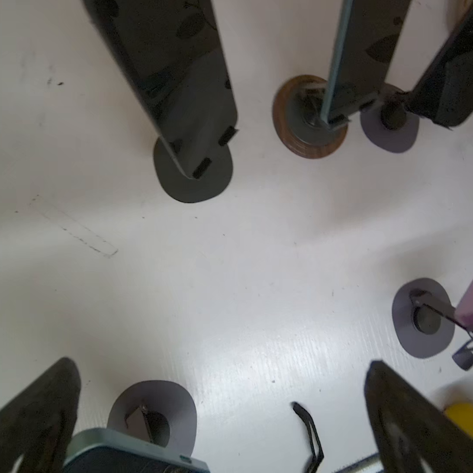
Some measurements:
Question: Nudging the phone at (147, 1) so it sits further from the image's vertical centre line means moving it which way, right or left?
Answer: left

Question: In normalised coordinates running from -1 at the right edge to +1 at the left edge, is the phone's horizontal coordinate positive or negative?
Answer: positive

